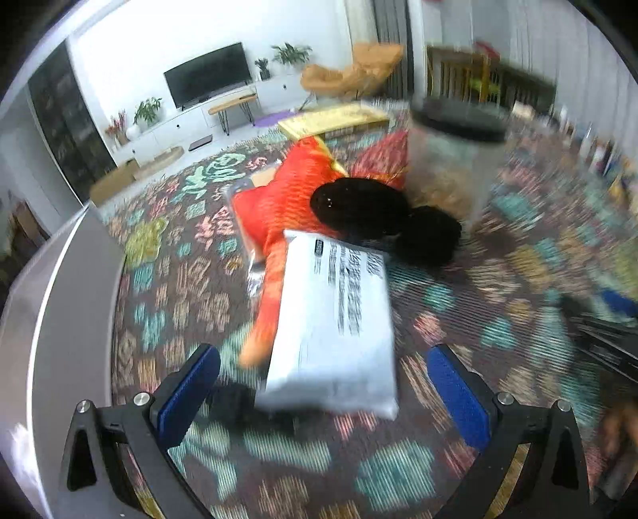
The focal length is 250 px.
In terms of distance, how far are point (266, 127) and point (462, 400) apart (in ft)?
7.732

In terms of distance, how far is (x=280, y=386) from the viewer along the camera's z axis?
0.119 meters

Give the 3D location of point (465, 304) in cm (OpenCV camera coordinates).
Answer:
(11.1, 2.3, 16.6)

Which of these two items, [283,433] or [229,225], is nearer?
[283,433]

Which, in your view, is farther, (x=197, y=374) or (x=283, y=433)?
(x=283, y=433)

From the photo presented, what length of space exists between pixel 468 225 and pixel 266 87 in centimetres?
265.4

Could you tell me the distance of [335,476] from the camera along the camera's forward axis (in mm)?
111

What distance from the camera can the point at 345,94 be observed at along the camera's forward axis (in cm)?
149.5

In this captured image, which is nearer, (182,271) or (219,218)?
(182,271)

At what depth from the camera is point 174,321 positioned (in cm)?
19.3

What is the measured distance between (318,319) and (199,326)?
0.118m

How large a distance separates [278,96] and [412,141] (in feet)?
8.583

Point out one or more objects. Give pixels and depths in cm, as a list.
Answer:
- black hats [383,216]: 15.3 cm
- orange toy [275,208]: 18.3 cm
- white pack [335,331]: 12.9 cm

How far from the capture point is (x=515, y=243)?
7.54 inches

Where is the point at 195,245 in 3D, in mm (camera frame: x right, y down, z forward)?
(-144, -32, 251)

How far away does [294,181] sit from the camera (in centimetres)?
19.3

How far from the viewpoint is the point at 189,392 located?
7.5 cm

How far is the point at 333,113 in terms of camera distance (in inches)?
15.86
